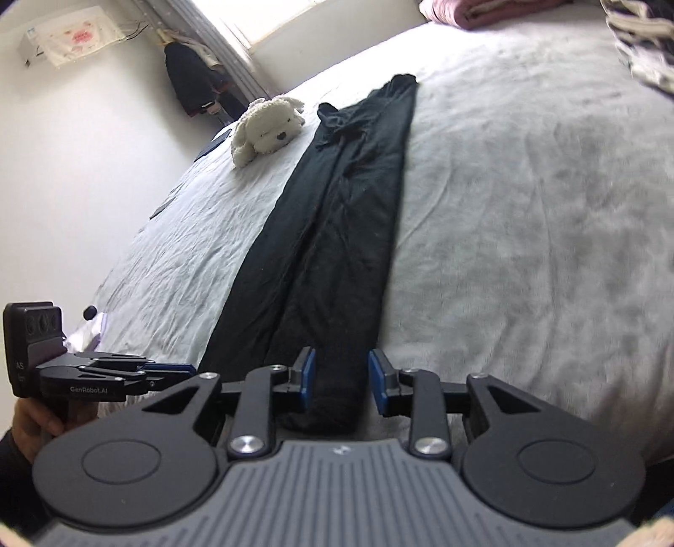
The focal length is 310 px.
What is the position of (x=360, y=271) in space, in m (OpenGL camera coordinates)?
(0.016, 0.006, -0.234)

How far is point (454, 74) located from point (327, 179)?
325mm

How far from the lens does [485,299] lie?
0.170 metres

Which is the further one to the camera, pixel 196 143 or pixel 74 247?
pixel 196 143

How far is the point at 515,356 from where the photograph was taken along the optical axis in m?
0.138

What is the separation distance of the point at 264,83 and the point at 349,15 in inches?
37.21

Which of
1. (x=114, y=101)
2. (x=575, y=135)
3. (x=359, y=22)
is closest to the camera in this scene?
(x=575, y=135)

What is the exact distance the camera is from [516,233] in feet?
0.603

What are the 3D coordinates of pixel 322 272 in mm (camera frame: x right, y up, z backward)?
(-14, 6, -260)

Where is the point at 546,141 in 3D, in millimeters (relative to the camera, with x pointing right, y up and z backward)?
(187, 124, -216)

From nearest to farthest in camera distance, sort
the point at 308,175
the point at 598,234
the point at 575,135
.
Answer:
1. the point at 598,234
2. the point at 575,135
3. the point at 308,175

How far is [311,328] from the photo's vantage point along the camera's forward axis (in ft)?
0.721

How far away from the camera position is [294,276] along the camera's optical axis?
283mm

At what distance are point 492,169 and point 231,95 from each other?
2.820m

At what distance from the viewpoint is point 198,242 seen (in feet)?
1.726

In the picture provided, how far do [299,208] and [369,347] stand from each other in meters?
0.229

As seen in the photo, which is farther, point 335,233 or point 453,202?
point 335,233

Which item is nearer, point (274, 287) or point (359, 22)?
point (274, 287)

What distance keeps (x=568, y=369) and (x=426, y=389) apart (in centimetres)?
9.1

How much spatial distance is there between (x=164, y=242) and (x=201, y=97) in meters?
2.147

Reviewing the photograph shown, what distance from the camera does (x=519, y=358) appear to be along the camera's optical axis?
0.136 m

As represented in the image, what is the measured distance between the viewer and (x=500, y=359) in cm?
14.2

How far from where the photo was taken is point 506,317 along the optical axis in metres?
0.155
